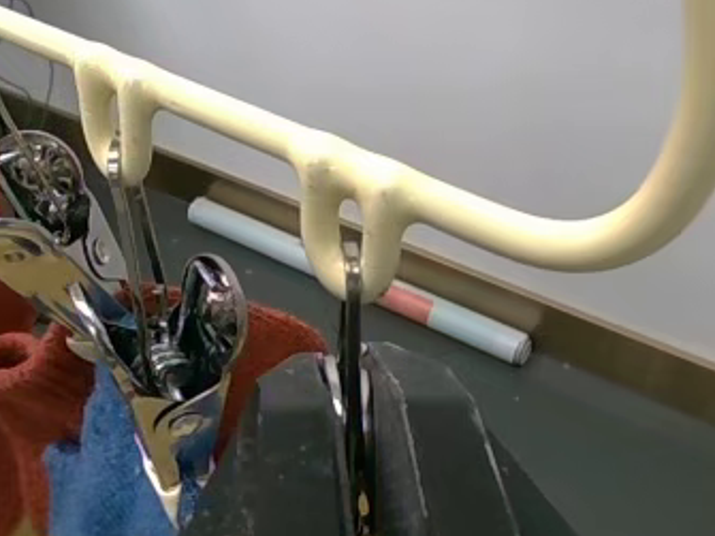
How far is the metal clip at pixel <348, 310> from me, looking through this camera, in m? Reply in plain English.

From the viewpoint of this photo, the metal clip at pixel <348, 310> is 0.096 m away.

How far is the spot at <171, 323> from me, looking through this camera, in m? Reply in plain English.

From the viewpoint of this photo, the spot at <171, 323> is 0.136 m away.

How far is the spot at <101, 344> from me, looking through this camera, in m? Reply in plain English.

From the viewpoint of this photo, the spot at <101, 344> is 0.139 m away.

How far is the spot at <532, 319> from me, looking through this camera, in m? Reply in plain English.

From the viewpoint of this photo, the spot at <532, 319> is 1.310 m away.

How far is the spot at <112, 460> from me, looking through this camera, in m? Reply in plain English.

From the viewpoint of this photo, the spot at <112, 460> is 0.150 m away.

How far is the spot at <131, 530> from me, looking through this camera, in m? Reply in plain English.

From the viewpoint of this photo, the spot at <131, 530> is 0.152 m away.

